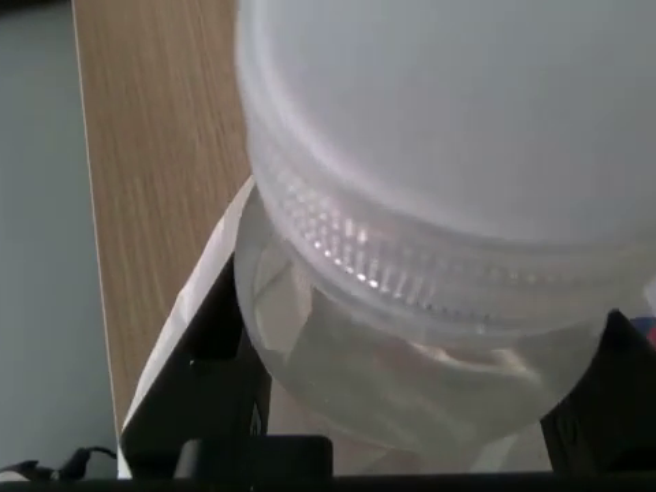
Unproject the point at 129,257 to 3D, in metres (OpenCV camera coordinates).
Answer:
(-0.106, 0.006, 0.242)

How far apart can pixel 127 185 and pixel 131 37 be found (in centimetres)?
12.0

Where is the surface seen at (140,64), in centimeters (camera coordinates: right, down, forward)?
(-12.4, -12.0, 29.8)

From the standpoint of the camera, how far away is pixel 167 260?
0.789ft

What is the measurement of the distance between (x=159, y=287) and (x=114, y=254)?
1.31 inches

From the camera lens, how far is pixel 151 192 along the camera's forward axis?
25.8 cm

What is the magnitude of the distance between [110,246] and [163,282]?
38 mm

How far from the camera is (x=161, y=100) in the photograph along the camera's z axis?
0.938ft

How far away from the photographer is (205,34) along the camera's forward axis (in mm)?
308

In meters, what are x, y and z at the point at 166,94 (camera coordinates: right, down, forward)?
(-0.103, -0.097, 0.288)

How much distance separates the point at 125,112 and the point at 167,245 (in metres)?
0.099

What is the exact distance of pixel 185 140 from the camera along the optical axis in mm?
273

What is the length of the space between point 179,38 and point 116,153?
98 millimetres

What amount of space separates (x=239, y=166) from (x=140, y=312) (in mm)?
98

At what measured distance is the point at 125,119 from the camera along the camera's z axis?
0.918 ft

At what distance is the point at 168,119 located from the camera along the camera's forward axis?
28.0cm

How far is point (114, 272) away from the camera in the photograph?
0.239 m

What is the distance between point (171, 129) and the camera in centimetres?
27.7
